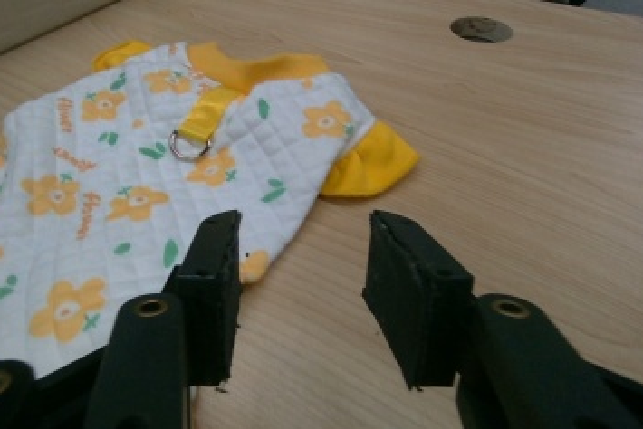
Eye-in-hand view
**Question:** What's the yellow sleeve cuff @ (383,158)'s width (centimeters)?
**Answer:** 2.8 centimeters

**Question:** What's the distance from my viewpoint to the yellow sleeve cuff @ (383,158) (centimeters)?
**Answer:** 20.9 centimeters

